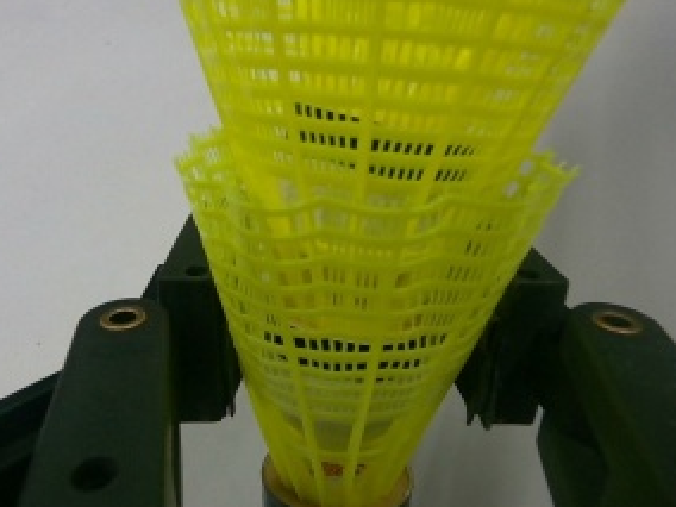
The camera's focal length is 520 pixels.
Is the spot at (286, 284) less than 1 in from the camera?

no

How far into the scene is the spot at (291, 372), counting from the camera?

7.5 cm

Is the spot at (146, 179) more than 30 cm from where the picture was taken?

no

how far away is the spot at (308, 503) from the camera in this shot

8.9 cm

